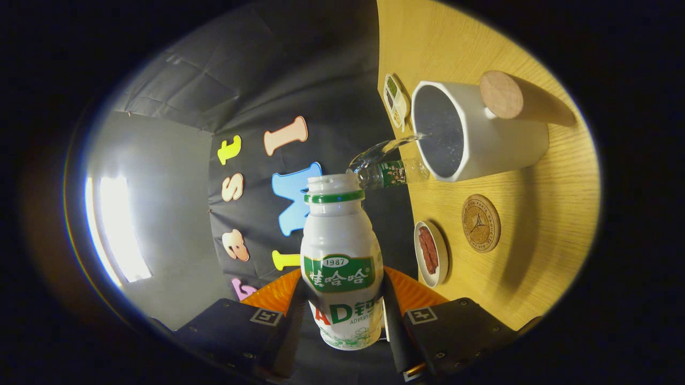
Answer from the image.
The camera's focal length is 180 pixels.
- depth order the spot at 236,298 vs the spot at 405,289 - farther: The spot at 236,298.
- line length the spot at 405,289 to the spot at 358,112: 84.8 cm.
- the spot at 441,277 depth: 27.5 cm.
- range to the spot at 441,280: 27.9 cm.
